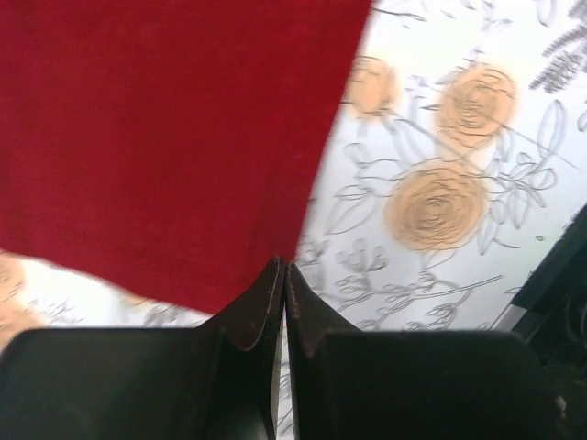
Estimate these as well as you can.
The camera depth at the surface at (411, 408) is 3 centimetres.
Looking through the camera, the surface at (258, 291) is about 11 centimetres away.
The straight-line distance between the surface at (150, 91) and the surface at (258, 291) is 8 centimetres.
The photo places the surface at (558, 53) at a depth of 12 centimetres.
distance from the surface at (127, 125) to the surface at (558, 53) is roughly 15 centimetres
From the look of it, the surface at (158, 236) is 16 centimetres from the camera.
